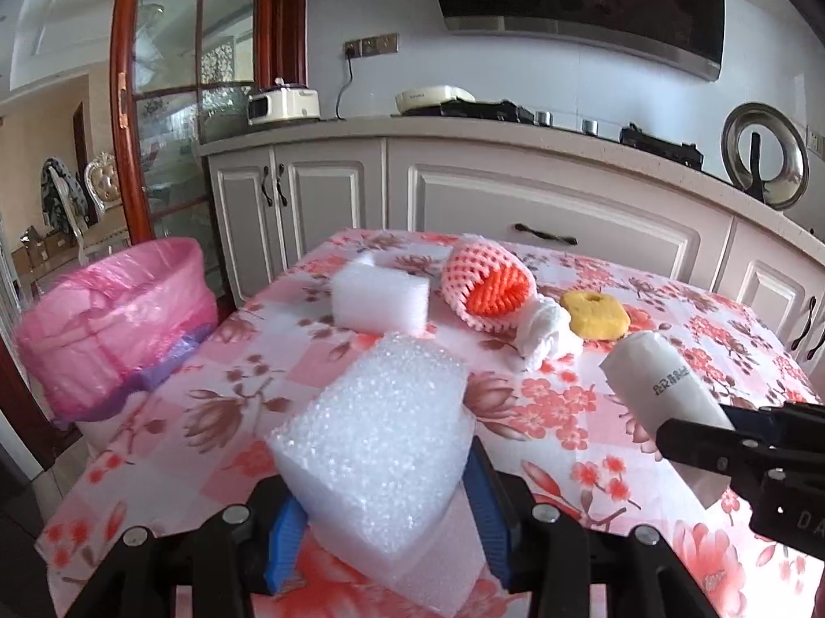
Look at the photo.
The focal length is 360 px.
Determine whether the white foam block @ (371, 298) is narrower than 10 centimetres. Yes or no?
Yes.
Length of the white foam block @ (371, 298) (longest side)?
Estimated 8.5 centimetres.
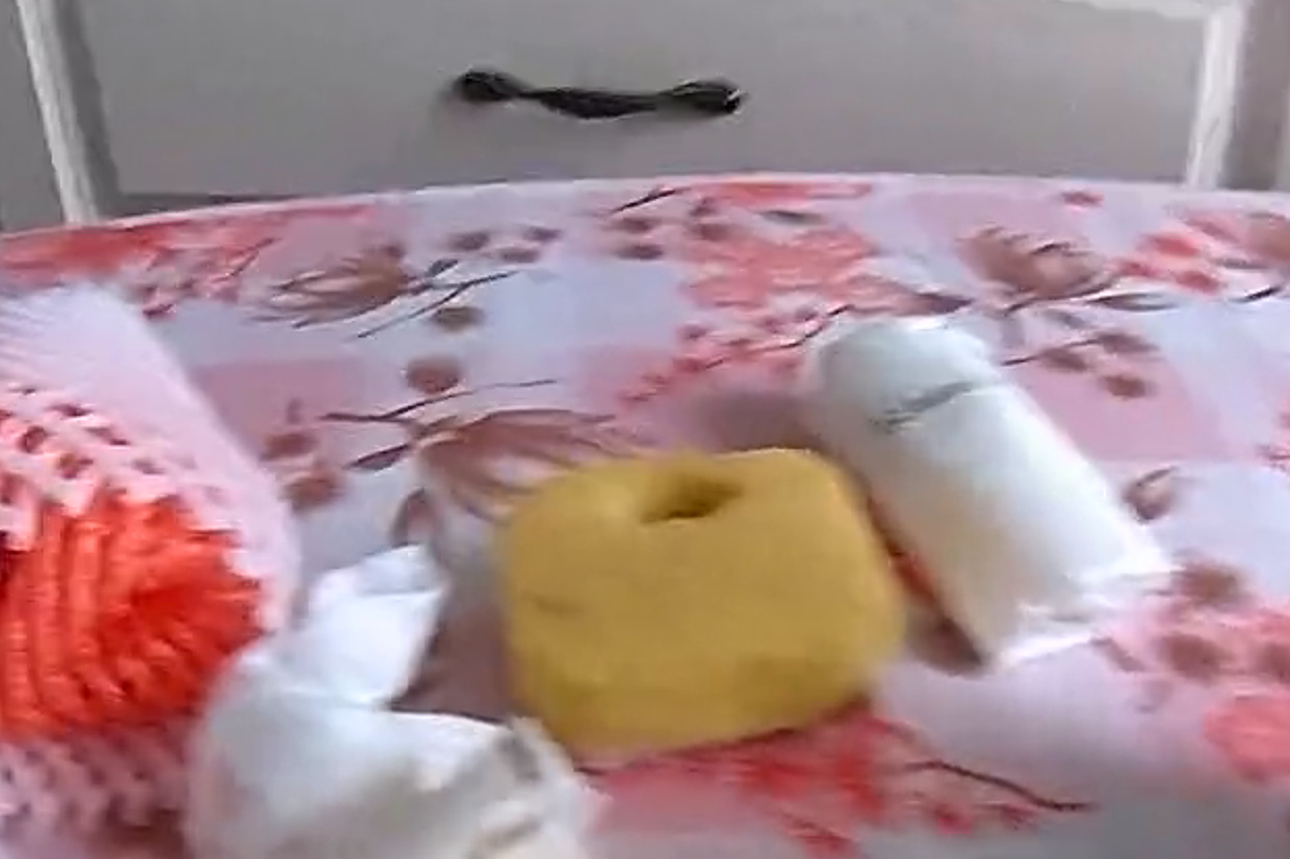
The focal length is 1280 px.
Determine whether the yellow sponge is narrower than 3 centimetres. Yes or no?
No.
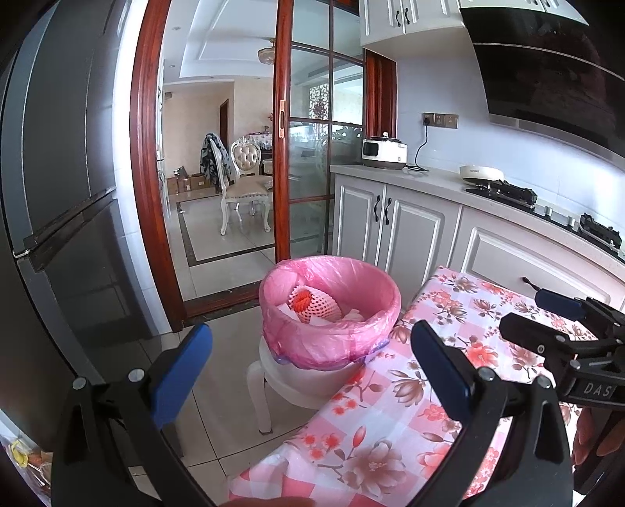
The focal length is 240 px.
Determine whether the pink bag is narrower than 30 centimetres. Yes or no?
Yes.
